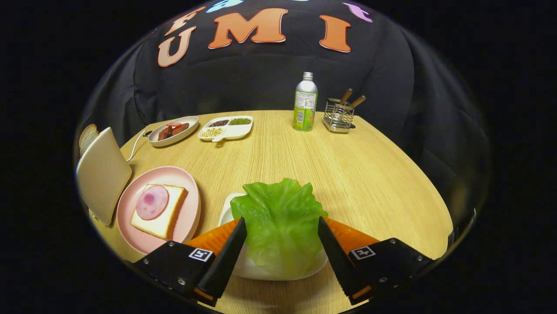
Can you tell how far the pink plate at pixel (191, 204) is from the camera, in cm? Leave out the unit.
17.8
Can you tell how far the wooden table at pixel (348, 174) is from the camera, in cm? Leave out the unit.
27.0
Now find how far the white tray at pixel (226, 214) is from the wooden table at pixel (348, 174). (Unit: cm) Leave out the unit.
24.0
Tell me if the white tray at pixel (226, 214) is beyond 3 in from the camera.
Yes
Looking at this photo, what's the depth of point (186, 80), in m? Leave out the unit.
0.514
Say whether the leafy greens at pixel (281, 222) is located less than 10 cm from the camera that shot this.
No
